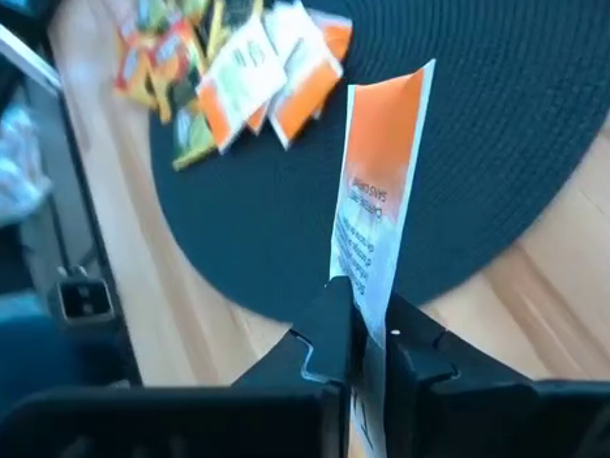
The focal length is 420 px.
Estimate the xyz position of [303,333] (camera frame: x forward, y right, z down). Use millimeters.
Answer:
(74, 0, 18)

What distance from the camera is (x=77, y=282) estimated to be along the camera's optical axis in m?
0.401

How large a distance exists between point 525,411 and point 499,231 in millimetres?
185

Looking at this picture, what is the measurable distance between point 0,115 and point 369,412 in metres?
0.805

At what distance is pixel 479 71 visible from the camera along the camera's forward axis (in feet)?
0.717

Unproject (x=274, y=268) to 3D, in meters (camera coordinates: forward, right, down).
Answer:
(0.295, -0.021, 0.027)

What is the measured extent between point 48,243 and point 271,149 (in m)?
2.571

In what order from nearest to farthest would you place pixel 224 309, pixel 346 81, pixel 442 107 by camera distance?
pixel 442 107 → pixel 346 81 → pixel 224 309

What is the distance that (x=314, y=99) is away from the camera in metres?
0.274

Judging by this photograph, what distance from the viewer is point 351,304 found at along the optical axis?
8.7cm

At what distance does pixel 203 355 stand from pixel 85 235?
23.4cm

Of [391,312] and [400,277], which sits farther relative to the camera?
[400,277]

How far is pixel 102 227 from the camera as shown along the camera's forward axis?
451mm

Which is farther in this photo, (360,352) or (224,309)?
(224,309)

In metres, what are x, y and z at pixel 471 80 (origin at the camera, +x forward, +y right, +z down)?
(0.220, 0.088, -0.079)

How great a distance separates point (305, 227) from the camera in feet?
0.923

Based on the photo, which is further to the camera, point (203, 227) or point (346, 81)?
point (203, 227)

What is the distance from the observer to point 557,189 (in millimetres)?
191

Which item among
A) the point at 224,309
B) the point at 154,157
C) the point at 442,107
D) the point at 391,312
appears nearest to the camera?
the point at 391,312

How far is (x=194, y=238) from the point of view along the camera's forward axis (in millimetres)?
352

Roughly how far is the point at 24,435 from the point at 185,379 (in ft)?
1.105

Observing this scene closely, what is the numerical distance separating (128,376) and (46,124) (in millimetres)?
369

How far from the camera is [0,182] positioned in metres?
2.415
